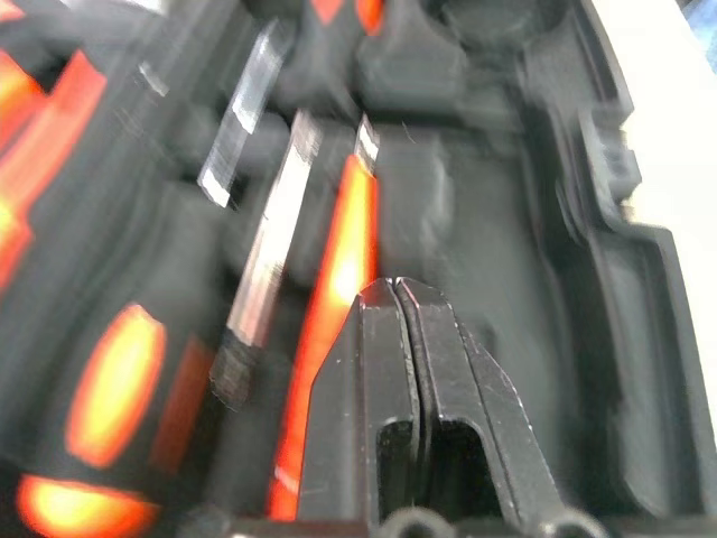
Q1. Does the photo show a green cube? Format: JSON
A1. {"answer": false}

